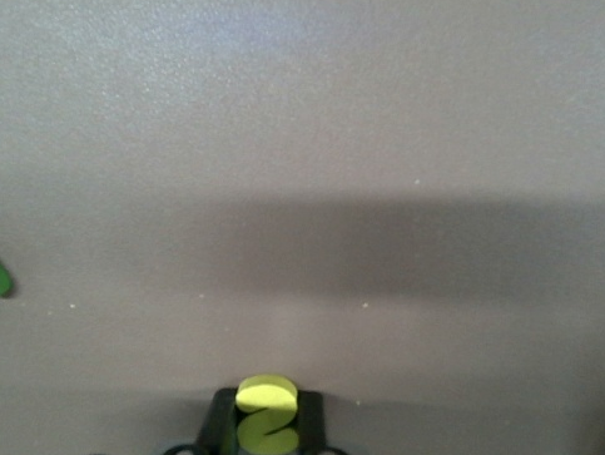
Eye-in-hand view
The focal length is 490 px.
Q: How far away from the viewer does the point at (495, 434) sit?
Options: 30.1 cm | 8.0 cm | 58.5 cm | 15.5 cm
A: 15.5 cm
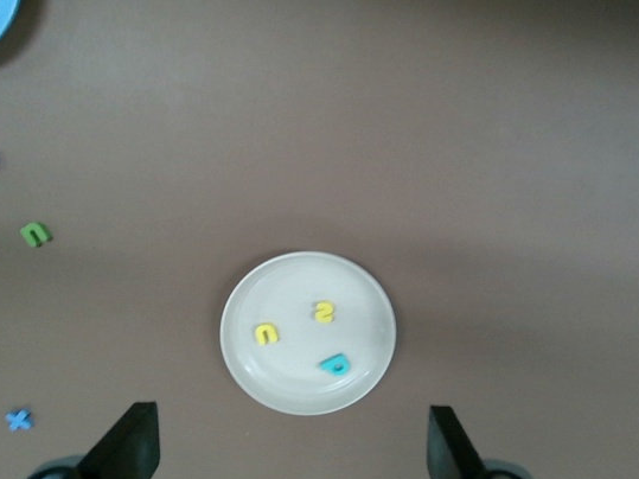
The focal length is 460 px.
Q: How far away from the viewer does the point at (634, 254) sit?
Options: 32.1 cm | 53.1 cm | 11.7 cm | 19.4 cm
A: 53.1 cm
